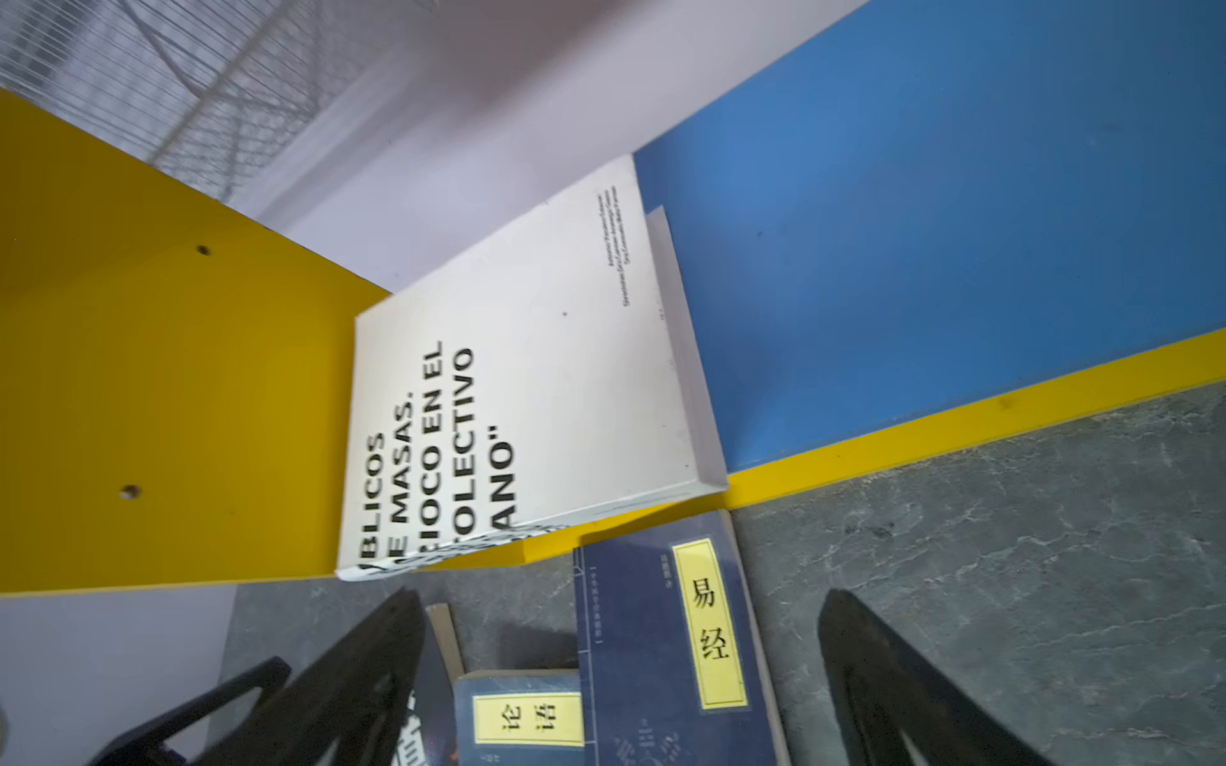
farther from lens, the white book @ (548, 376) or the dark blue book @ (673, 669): the dark blue book
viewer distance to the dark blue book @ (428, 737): 375 mm
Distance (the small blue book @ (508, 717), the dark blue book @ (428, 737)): 110 mm
